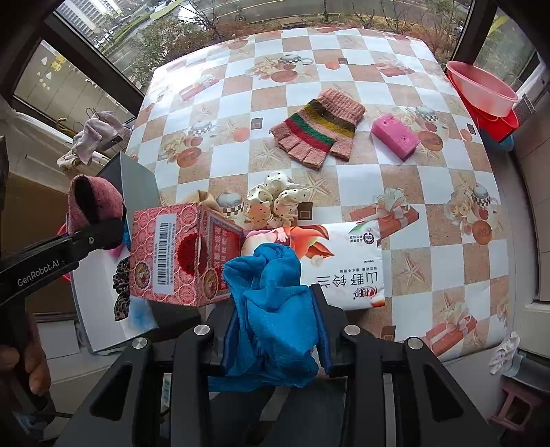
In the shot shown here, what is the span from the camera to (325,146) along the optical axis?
287 mm

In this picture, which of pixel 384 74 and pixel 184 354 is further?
pixel 384 74

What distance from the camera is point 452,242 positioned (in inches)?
9.29

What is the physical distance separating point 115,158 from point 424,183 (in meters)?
0.49

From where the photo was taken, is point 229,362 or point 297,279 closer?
point 229,362

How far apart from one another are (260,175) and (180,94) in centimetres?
32.2

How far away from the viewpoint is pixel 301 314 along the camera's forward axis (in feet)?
0.30

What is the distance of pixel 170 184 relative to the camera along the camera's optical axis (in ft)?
1.11

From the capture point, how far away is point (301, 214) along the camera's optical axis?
285 mm

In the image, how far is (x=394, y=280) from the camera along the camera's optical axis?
24.8 cm

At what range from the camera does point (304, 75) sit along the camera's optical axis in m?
0.33

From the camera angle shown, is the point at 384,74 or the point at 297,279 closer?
the point at 297,279

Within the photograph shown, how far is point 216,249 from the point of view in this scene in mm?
173

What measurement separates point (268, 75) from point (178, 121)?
208 millimetres

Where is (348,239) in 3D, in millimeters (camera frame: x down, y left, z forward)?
(4, -73, 207)

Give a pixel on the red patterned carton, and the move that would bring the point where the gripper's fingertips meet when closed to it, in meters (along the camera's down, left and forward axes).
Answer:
(165, 254), offset (-0.022, 0.087, 0.017)

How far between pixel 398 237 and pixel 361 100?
9.58 inches

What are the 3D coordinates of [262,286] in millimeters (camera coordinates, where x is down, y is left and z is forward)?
(25, 7, 101)
